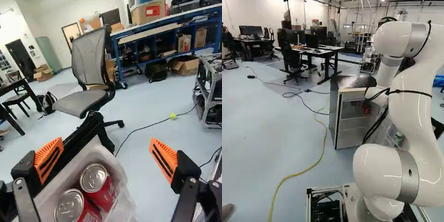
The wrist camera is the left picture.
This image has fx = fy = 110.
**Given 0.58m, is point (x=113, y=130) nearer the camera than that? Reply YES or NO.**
NO

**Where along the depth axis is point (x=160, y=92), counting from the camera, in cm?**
192.3cm

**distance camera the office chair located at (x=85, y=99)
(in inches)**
39.1in

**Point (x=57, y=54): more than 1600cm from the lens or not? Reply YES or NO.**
NO

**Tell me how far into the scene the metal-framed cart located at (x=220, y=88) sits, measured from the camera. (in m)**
0.920m

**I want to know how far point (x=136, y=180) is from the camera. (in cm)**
84.7cm

